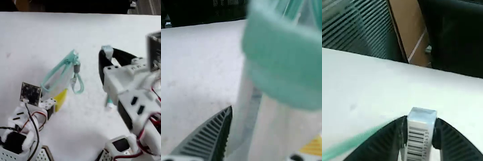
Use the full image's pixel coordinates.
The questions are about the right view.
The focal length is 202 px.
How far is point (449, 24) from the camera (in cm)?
60.8
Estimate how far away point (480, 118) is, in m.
0.490
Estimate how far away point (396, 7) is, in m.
1.196
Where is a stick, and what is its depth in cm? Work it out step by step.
Pixel: (416, 153)
Opposite edges: (404, 151), (430, 155)
Span in the image = sqrt((430 - 404)^2 + (155 - 151)^2) = 26 px
True span ≈ 1.7 cm
Depth = focal length * true span / span in the image = 202 * 1.7 / 26 = 13.2 cm
